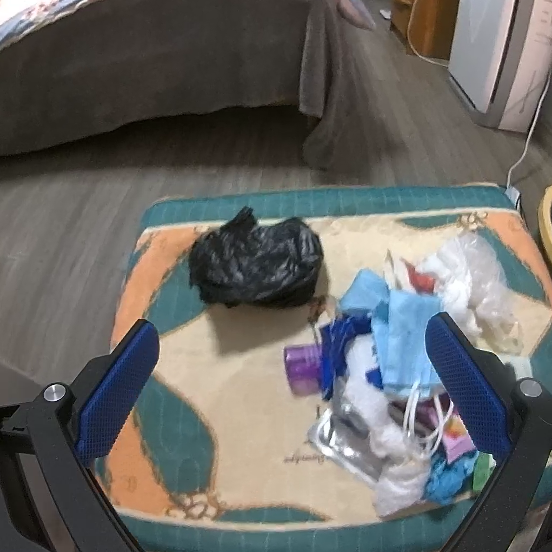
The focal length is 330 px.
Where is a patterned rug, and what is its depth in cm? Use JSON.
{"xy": [211, 474], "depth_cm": 22.5}
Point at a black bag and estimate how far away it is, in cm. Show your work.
Pixel: (244, 261)
Endpoints: (189, 255), (322, 258)
Span in pixels = sqrt((322 - 189)^2 + (258 - 255)^2) = 133 px
True span ≈ 13.6 cm
Distance = focal length * true span / span in pixels = 330 * 13.6 / 133 = 33.7 cm
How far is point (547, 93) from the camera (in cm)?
86.9
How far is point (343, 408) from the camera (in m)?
0.225
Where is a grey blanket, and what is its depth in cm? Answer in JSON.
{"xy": [255, 37], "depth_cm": 65.0}
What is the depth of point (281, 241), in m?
0.366
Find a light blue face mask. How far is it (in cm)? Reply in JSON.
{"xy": [400, 315], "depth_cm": 23.9}
